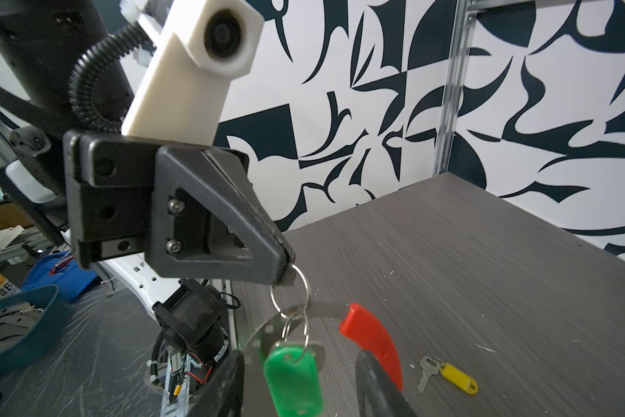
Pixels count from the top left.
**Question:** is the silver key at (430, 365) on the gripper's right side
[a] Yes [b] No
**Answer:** a

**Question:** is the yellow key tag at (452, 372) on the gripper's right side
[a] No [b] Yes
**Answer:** b

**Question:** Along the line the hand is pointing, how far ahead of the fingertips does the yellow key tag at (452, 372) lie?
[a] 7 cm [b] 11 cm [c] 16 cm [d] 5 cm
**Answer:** c

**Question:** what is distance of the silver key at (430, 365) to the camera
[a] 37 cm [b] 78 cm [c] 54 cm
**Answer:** a

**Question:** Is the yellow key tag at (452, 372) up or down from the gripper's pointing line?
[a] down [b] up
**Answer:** a

